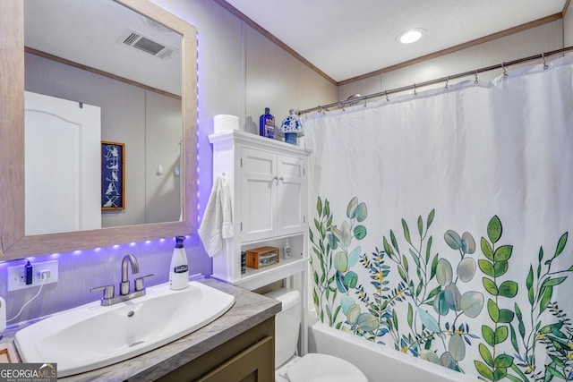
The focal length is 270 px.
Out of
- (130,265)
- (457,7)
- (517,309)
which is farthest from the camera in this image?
(457,7)

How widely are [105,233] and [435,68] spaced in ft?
8.13

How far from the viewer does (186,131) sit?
4.44ft

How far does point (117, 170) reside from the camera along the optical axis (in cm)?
113

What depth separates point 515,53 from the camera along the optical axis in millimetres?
1854

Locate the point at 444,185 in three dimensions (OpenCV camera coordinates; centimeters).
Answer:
(89, -3, 152)

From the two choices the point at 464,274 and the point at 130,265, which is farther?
the point at 464,274

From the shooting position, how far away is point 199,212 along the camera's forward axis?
1.42 meters

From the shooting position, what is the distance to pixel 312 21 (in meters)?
1.77

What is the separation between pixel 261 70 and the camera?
6.06ft

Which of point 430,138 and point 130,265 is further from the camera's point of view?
point 430,138

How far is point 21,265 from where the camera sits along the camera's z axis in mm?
897

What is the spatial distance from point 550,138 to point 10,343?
2214 millimetres

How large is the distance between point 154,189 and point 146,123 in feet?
1.00

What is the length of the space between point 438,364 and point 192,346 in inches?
57.3

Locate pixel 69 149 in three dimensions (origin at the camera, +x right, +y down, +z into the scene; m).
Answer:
(-0.81, -0.15, 1.00)

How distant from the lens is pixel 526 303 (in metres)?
1.32

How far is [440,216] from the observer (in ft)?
5.01

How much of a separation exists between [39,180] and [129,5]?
82cm

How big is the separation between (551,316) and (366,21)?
192 cm

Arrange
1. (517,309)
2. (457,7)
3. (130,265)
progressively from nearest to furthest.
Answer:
(130,265) < (517,309) < (457,7)

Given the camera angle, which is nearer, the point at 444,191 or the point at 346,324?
the point at 444,191

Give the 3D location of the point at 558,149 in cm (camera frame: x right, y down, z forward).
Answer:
(127, -19, 126)
